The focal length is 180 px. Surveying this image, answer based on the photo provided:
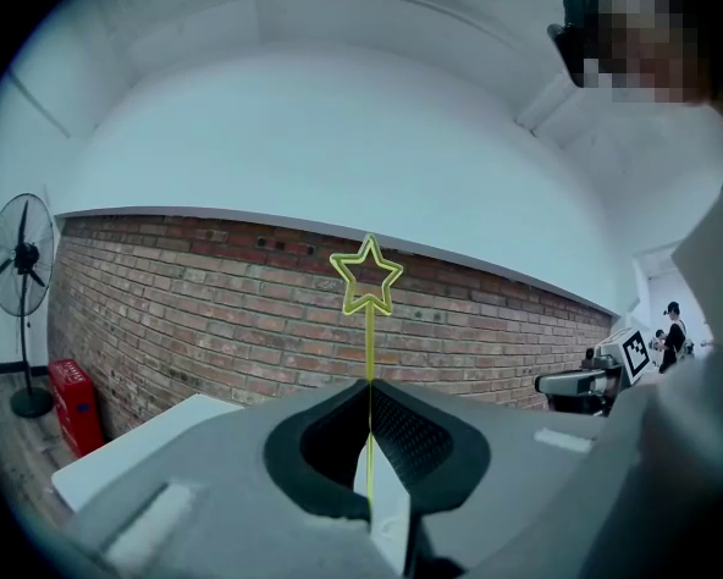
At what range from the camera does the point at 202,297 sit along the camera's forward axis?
1.899 feet

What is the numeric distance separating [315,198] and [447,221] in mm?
464

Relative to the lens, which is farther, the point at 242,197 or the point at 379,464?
the point at 242,197

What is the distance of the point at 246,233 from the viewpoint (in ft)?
2.085

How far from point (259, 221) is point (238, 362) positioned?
507 millimetres

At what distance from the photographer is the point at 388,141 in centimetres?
63.2

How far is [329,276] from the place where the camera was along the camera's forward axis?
2.171 feet

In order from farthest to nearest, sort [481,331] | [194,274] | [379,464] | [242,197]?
[481,331] > [194,274] > [242,197] > [379,464]

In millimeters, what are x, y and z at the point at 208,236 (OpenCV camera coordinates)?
(-620, -218, 610)

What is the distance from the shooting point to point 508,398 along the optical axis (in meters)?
0.704

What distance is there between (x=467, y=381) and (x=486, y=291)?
1.373 ft

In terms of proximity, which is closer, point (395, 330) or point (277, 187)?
point (277, 187)

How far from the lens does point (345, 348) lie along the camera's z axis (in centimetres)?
63.4

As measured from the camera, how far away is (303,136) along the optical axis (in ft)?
1.909

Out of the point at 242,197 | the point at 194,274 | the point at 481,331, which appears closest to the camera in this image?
the point at 242,197

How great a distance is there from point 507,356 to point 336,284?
87.9 centimetres

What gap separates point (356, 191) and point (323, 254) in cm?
25.3

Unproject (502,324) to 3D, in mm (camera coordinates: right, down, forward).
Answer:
(677, 165, 749)

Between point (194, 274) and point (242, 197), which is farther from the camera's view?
point (194, 274)

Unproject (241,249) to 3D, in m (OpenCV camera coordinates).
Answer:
(-0.458, -0.153, 0.626)

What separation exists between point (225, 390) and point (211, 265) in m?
0.476

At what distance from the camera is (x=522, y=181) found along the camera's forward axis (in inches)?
29.36

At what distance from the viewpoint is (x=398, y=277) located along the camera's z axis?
699 millimetres
